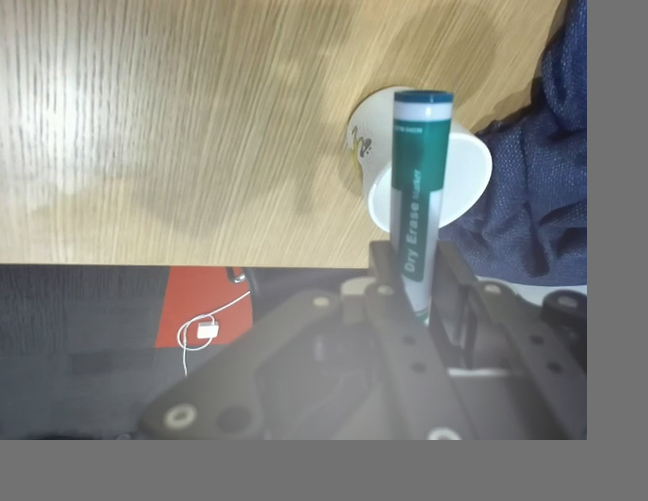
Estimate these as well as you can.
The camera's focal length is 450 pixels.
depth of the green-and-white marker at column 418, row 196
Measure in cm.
14.1cm
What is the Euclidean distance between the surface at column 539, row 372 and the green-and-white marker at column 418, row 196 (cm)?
7.0cm
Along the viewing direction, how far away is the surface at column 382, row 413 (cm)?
8.4cm
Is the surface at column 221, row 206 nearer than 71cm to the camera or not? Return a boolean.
true
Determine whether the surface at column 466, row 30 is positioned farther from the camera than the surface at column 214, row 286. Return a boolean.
false
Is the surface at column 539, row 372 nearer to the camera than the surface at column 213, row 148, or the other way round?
the surface at column 539, row 372
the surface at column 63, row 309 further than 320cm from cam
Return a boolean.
false
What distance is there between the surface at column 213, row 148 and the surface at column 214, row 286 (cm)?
123.8cm
